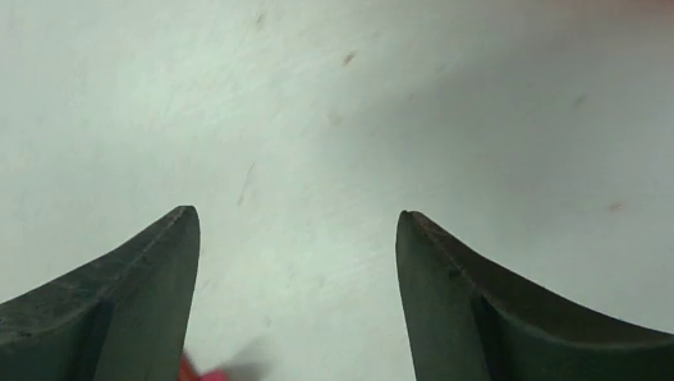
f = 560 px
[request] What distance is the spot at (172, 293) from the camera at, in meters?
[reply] It's 0.116 m away.
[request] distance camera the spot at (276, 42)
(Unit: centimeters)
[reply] 26.2 cm or so.
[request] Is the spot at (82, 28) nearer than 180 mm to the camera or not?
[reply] No
